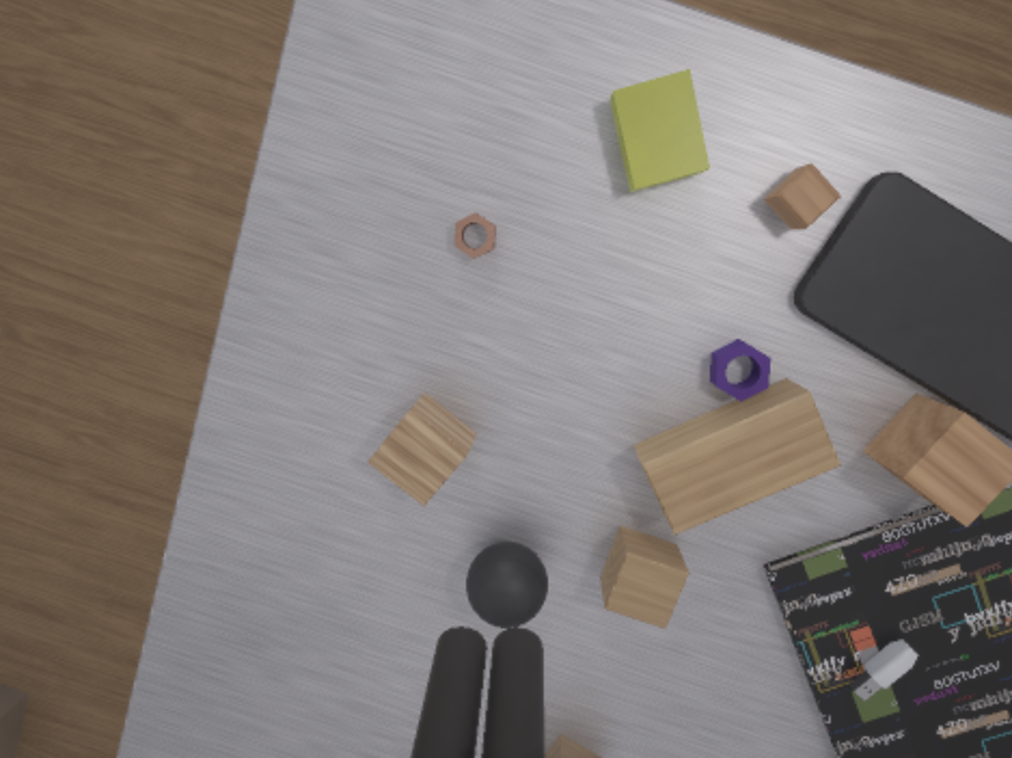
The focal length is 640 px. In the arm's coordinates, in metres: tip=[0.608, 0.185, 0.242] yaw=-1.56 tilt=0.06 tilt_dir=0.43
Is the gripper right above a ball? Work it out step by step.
Ball: at (506, 584)
Spot straight below the gripper: (527, 407)
Offset right in the image ~ -0.009 m
Offset up in the image ~ -0.079 m
Image right, in the arm's axes = (cos(yaw), sin(yaw)) = (cos(-1.56), sin(-1.56)) = (0.011, -1.000)
Image up, in the arm's axes = (-sin(yaw), cos(yaw)) = (1.000, 0.011)
Move = offset right * image right + offset up * image up = -0.009 * (0.011, -1.000) + (-0.079) * (1.000, 0.011) = (-0.079, 0.008) m
New position = tip + move = (0.608, 0.185) + (-0.079, 0.008) = (0.529, 0.193) m
Length of the move = sqrt((-0.079)**2 + 0.008**2) = 0.079 m
Lined up (within 0.02 m)? 0.079 >= 0.02, so no
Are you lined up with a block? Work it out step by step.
Block: at (424, 450)
Spot straight below the gripper: (527, 407)
Offset right in the image ~ -0.048 m
Offset up in the image ~ -0.012 m
Image right, in the arm's axes = (cos(yaw), sin(yaw)) = (cos(-1.56), sin(-1.56)) = (0.011, -1.000)
Image up, in the arm's axes = (-sin(yaw), cos(yaw)) = (1.000, 0.011)
Move = offset right * image right + offset up * image up = -0.048 * (0.011, -1.000) + (-0.012) * (1.000, 0.011) = (-0.013, 0.048) m
New position = tip + move = (0.608, 0.185) + (-0.013, 0.048) = (0.595, 0.233) m
Length of the move = sqrt((-0.013)**2 + 0.048**2) = 0.050 m
Lined up (within 0.02 m)? 0.050 >= 0.02, so no
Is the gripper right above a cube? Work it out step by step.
Cube: at (803, 197)
Spot straight below the gripper: (527, 407)
Offset right in the image ~ 0.126 m
Offset up in the image ~ 0.105 m
Image right, in the arm's axes = (cos(yaw), sin(yaw)) = (cos(-1.56), sin(-1.56)) = (0.011, -1.000)
Image up, in the arm's axes = (-sin(yaw), cos(yaw)) = (1.000, 0.011)
Move = offset right * image right + offset up * image up = 0.126 * (0.011, -1.000) + 0.105 * (1.000, 0.011) = (0.106, -0.125) m
New position = tip + move = (0.608, 0.185) + (0.106, -0.125) = (0.714, 0.060) m
Length of the move = sqrt(0.106**2 + (-0.125)**2) = 0.164 m
Lined up (within 0.02 m)? 0.164 >= 0.02, so no
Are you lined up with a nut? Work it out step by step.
Nut: at (462, 242)
Spot straight below the gripper: (527, 407)
Offset right in the image ~ -0.031 m
Offset up in the image ~ 0.084 m
Image right, in the arm's axes = (cos(yaw), sin(yaw)) = (cos(-1.56), sin(-1.56)) = (0.011, -1.000)
Image up, in the arm's axes = (-sin(yaw), cos(yaw)) = (1.000, 0.011)
Move = offset right * image right + offset up * image up = -0.031 * (0.011, -1.000) + 0.084 * (1.000, 0.011) = (0.084, 0.032) m
New position = tip + move = (0.608, 0.185) + (0.084, 0.032) = (0.692, 0.217) m
Length of the move = sqrt(0.084**2 + 0.032**2) = 0.090 m
Lined up (within 0.02 m)? 0.090 >= 0.02, so no
